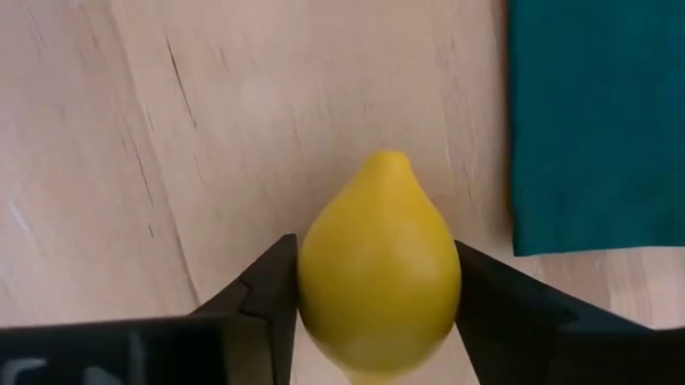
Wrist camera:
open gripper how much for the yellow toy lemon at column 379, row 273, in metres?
around 0.043 metres
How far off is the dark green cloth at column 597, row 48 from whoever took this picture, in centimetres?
around 10.4 centimetres
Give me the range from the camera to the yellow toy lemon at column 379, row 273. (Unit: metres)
around 0.080 metres
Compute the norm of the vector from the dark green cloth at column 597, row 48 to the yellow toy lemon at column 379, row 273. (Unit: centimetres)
around 9.5 centimetres
